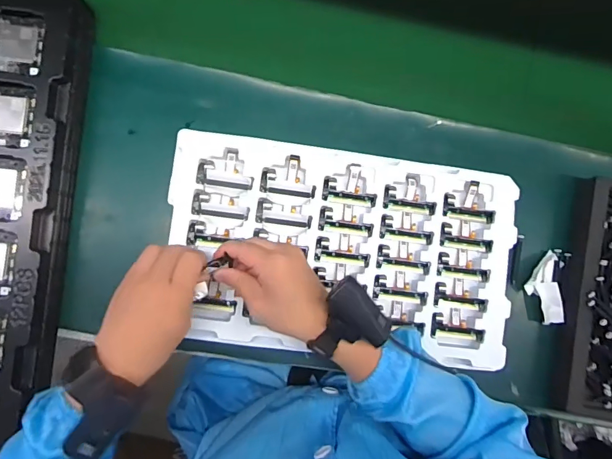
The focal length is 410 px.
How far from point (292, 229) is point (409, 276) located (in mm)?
160

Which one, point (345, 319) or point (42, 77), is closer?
point (345, 319)

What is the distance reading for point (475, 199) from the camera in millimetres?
532

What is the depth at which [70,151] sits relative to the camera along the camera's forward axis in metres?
0.493

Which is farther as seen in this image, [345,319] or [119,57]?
[119,57]

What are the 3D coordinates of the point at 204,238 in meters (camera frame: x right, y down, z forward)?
(-0.124, 0.011, 0.505)

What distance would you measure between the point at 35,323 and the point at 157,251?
0.559 feet

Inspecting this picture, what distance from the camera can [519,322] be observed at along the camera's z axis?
0.538m

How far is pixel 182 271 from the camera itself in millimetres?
404

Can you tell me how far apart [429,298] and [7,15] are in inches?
23.38

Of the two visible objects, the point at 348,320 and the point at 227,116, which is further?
the point at 227,116

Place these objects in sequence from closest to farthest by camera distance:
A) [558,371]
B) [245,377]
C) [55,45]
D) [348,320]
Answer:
[348,320]
[55,45]
[558,371]
[245,377]

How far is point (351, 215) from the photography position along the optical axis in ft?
1.725

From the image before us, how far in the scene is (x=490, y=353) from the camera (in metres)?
0.505

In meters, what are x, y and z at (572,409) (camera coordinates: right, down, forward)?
(0.321, 0.217, 0.499)

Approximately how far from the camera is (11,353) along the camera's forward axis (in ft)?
1.465

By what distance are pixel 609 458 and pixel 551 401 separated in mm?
647

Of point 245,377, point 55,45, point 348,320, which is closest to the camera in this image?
point 348,320

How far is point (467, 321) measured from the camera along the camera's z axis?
0.522 meters

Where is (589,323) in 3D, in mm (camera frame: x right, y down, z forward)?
(347, 115, 508)

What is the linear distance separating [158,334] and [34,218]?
0.211m

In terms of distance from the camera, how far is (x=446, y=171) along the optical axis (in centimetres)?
52.2

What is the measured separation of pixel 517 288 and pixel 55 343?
1.881 ft
